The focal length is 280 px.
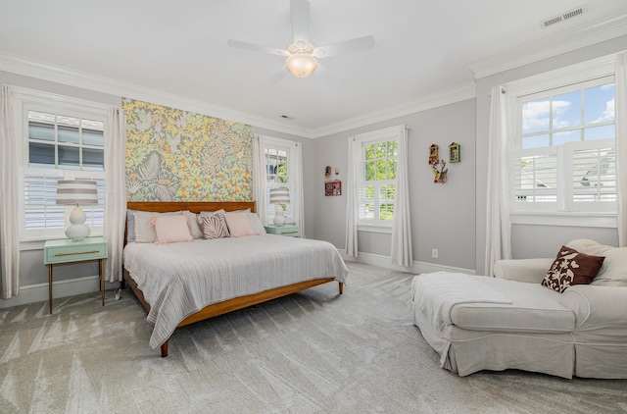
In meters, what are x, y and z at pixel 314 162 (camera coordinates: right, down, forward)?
(0.03, -0.97, 6.09)

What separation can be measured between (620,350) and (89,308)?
14.5 feet

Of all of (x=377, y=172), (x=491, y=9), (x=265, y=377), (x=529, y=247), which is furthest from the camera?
(x=377, y=172)

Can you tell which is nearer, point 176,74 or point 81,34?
point 81,34

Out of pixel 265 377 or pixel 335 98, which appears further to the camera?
pixel 335 98

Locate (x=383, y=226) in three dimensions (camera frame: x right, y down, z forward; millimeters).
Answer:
(1226, 334, 4879)

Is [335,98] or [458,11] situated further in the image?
[335,98]

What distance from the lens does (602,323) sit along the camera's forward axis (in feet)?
5.54

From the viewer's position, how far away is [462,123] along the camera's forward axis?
392cm

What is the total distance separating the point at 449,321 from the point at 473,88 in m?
3.28

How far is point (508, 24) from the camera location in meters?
2.50

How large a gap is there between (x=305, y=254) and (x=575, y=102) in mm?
3142

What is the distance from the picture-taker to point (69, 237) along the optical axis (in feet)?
10.2

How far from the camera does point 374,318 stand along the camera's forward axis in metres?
2.73

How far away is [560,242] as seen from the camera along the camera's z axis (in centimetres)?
279

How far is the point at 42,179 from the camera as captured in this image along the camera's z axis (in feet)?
10.6

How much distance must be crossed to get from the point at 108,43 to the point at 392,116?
3.90 meters

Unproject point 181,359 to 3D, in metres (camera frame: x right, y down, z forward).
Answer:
(-0.95, 1.10, 2.01)

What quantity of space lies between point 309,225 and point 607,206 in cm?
450

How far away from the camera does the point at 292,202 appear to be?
5.64m

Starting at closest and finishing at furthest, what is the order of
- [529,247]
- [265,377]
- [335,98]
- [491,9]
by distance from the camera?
[265,377]
[491,9]
[529,247]
[335,98]

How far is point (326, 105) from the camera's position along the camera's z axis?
4520mm

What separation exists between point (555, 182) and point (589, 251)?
0.87 m
